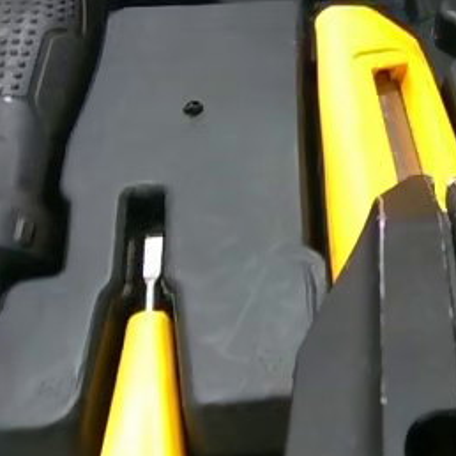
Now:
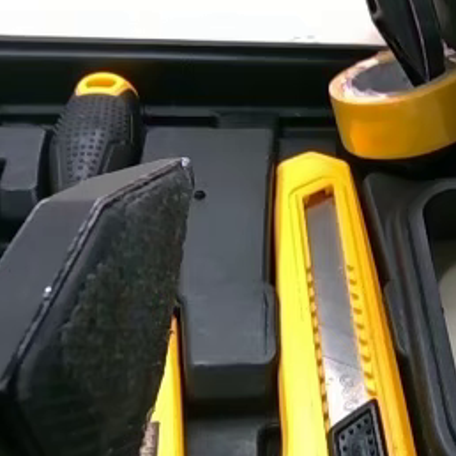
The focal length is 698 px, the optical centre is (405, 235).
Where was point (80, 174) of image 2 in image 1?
[0, 85]
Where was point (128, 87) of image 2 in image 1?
out of view
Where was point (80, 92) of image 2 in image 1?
out of view
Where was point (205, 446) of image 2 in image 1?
out of view
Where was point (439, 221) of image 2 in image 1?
out of view
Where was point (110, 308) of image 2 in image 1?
on the gripper
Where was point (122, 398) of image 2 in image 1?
on the gripper
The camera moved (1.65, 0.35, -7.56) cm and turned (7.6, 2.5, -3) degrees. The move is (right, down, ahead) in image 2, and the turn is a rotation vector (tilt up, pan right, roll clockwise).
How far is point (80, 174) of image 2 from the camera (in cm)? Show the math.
Match in image 1: (0, 85)
Lens distortion: small
Corrected for the turn = (0, 85) rotated by (-7.6, -2.5, 3) degrees = (-26, 155)
Shift in x = -26 - 80 = -106 px
Pixels from centre = -26 - 405 = -431 px
Depth = (focal length * move right - pixels from centre * move ahead) / shift = (698 * 1.65 - (-431) * (-7.56)) / (-106) = (1151.7 - 3258.36) / (-106) = -2106.66 / (-106) = 19.9 cm
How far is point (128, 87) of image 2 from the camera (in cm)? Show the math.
Match in image 1: out of view, so can't triangulate
Depth ≈ 22.8 cm
